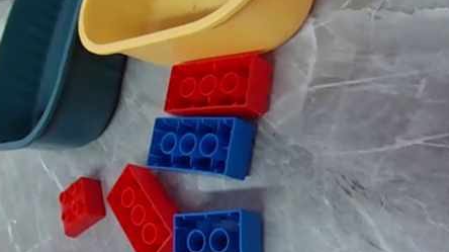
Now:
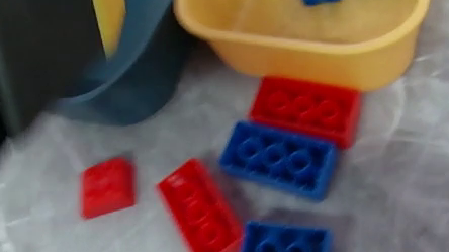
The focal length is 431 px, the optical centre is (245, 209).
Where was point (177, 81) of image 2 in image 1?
[121, 88]
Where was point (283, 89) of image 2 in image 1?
[191, 73]
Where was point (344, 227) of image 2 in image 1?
[273, 199]
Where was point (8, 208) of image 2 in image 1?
[22, 240]
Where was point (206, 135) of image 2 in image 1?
[148, 135]
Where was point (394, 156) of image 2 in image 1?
[313, 109]
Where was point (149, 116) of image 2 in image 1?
[101, 130]
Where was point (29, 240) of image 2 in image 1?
out of view
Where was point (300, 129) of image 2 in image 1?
[208, 110]
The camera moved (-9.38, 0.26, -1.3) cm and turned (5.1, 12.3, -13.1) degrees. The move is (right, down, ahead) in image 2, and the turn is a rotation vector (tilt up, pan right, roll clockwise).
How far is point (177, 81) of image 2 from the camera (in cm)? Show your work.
Match in image 1: (121, 88)
Lens distortion: too large to triangulate
Depth by eye ≈ 31.9 cm
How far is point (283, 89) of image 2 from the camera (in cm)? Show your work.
Match in image 1: (191, 73)
Lens distortion: too large to triangulate
Depth by eye ≈ 26.4 cm
